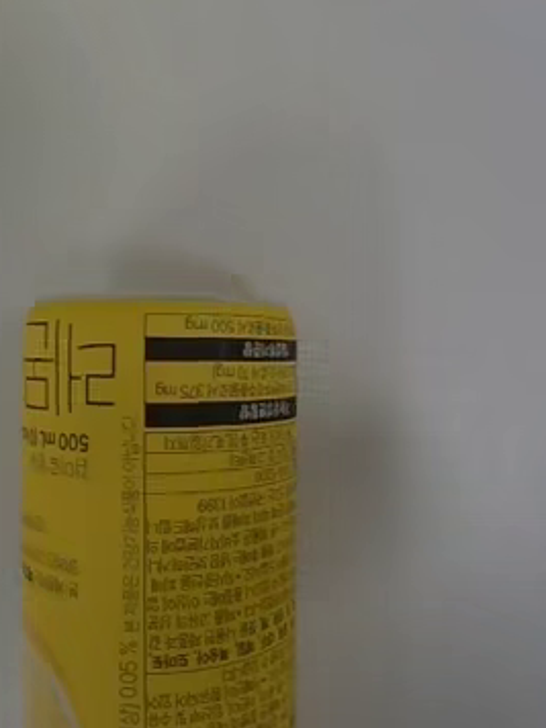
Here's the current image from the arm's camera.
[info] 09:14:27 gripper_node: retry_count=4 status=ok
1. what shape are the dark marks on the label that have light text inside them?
they're narrow rectangular bars.
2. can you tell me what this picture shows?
a yellow drink container covered in upside-down korean text sits against a plain grayish-white background.
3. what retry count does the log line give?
the log line gives a retry count of 4.
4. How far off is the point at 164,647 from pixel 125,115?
About 5.6in
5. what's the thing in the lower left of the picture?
a yellow drink container
